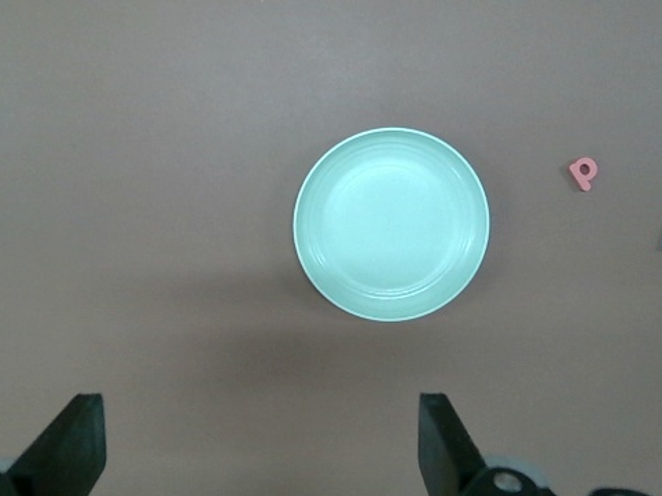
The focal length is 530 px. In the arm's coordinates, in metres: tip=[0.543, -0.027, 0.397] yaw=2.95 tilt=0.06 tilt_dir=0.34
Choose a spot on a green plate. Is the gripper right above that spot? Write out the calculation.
Green plate: at (392, 224)
Going straight down, the gripper lands at: (306, 220)
Gap right in the picture ≈ 0.089 m
Gap up in the picture ≈ -0.009 m
Picture right, in the arm's axes = (cos(yaw), sin(yaw)) = (cos(2.95), sin(2.95)) = (-0.982, 0.190)
Picture up, in the arm's axes = (-sin(yaw), cos(yaw)) = (-0.190, -0.982)
Move = gap right × picture right + gap up × picture up = 0.089 × (-0.982, 0.190) + (-0.009) × (-0.190, -0.982) = (-0.086, 0.026) m
New position = tip + move = (0.543, -0.027) + (-0.086, 0.026) = (0.457, -0.001) m
Length of the move = √((-0.086)² + 0.026²) = 0.090 m
Lined up (within 0.02 m)? 0.090 ≥ 0.02, so no
